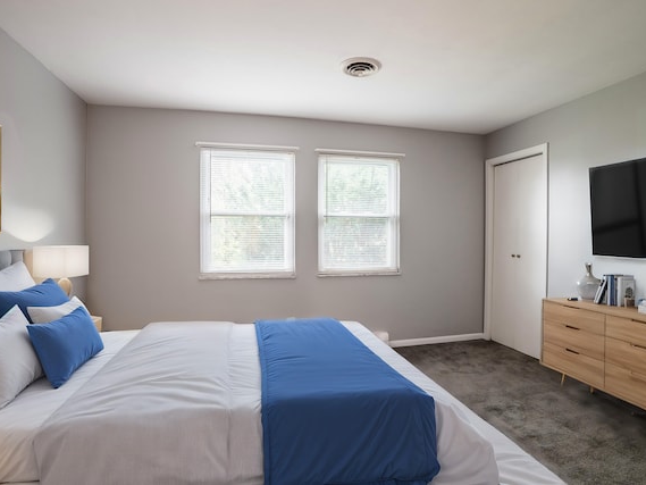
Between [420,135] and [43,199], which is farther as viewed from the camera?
[420,135]

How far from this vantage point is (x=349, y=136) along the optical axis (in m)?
4.30

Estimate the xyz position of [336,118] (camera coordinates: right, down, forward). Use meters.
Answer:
(0.15, -1.37, 4.17)

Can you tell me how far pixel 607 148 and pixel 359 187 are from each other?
2.34 meters

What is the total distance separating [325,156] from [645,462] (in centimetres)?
356

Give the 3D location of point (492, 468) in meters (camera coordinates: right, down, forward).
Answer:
(0.70, 0.93, 1.54)

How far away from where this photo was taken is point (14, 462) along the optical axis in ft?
4.49

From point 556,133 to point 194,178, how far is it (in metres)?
3.70

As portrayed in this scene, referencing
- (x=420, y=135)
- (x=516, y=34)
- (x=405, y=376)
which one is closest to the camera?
(x=405, y=376)

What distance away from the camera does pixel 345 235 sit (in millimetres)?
4343

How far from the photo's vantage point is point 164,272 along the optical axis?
12.7 feet

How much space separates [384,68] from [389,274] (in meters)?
2.30

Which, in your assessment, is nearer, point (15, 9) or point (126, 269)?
point (15, 9)

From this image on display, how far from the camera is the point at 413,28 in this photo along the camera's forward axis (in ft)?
7.81

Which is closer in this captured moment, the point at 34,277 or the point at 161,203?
the point at 34,277

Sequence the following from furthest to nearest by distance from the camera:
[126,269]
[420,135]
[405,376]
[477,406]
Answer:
[420,135] → [126,269] → [477,406] → [405,376]

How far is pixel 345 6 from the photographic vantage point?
7.04 feet

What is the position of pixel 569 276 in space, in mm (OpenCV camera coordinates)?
(2382, 329, 3627)

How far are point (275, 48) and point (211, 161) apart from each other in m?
1.68

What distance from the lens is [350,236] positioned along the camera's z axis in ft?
14.3

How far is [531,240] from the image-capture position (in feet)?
13.4

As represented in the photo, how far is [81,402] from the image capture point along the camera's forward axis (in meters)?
1.53

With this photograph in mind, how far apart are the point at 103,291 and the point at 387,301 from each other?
3.05 meters
